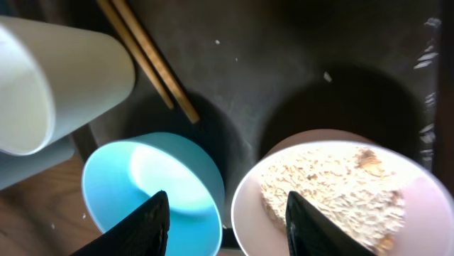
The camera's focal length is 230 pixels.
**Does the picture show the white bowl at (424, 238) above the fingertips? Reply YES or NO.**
NO

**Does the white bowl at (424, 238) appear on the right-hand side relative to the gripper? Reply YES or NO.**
YES

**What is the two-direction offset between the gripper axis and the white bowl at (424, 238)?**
11.8 cm to the right, 4.4 cm down

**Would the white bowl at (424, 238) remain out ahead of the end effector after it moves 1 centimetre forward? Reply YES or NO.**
YES

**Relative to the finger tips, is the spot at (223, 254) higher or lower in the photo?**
lower

